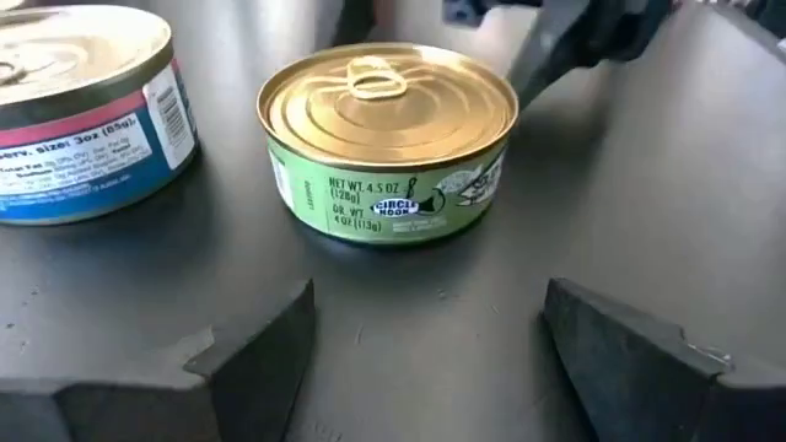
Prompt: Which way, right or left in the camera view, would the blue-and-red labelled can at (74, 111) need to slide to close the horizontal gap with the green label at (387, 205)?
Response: right

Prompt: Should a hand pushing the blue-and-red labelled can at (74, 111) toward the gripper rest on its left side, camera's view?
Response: yes

